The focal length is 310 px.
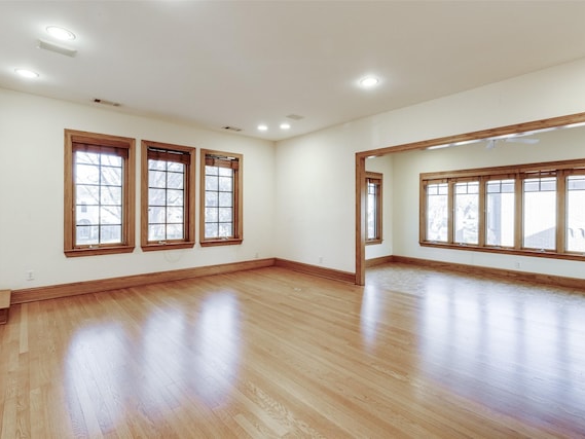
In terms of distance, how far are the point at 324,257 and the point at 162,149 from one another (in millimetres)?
3585

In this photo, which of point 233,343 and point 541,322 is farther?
point 541,322

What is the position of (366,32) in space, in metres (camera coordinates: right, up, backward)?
(0.66, 1.66, -2.75)

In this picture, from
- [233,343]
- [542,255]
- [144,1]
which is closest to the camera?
[144,1]

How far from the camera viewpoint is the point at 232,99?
442cm

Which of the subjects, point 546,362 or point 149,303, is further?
point 149,303

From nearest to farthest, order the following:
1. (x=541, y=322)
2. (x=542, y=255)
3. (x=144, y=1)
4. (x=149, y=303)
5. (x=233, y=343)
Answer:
1. (x=144, y=1)
2. (x=233, y=343)
3. (x=541, y=322)
4. (x=149, y=303)
5. (x=542, y=255)

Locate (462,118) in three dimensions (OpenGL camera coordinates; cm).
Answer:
(225, 134, -411)

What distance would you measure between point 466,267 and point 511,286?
132cm

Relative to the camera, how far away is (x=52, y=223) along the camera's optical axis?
450 centimetres

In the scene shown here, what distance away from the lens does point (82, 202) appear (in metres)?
4.84

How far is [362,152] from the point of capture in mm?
5346

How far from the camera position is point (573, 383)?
2300 mm

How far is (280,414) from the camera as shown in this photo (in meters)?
1.96

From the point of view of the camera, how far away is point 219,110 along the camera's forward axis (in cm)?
492

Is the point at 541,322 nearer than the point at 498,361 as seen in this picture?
No

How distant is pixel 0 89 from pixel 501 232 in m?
8.72

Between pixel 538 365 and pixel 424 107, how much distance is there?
3.45m

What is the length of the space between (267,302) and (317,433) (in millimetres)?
2641

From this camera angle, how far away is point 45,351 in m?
2.85

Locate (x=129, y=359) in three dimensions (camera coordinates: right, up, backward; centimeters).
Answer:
(-141, -121, -269)

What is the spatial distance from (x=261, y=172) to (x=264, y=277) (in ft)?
7.79

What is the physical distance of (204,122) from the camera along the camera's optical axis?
18.4 ft
